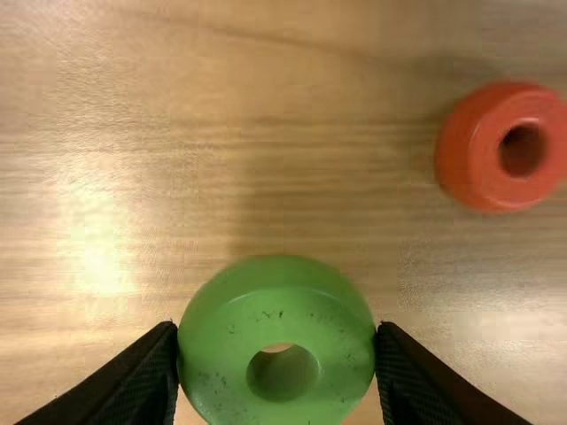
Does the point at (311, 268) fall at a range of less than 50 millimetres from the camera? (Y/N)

N

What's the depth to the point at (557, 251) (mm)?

The depth is 142 millimetres.

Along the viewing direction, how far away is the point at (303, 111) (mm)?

Roughly 119 millimetres.

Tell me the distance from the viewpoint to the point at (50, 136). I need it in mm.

About 115 millimetres.

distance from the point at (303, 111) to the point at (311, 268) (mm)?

58 millimetres

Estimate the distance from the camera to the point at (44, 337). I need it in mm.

Maybe 133 millimetres.

